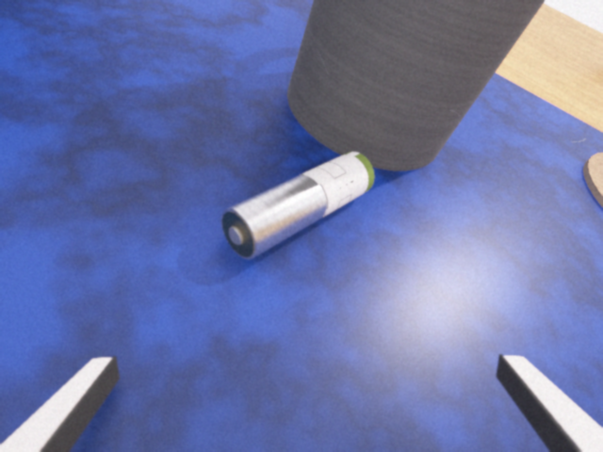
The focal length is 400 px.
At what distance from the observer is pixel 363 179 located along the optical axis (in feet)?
0.52

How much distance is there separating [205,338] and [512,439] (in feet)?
0.32

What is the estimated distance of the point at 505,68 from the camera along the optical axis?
2.17 meters

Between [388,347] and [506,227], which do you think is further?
[506,227]

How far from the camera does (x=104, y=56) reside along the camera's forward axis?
7.31 inches

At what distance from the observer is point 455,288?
155 mm

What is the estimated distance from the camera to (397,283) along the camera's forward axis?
0.485ft

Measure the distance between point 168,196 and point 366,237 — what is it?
77mm

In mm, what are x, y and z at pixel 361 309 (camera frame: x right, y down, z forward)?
(21, 29, 136)

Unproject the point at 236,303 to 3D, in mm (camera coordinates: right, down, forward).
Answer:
(-20, 24, 124)

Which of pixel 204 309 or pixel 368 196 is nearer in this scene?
pixel 204 309

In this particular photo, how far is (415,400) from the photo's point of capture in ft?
0.40

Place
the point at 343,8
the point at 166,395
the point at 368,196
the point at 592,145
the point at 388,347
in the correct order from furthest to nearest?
the point at 592,145 > the point at 368,196 > the point at 343,8 > the point at 388,347 > the point at 166,395

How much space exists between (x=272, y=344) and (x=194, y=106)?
0.12 m

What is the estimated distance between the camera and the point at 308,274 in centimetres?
13.9

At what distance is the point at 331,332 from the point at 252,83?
14.0cm

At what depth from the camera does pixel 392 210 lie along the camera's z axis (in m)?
0.17
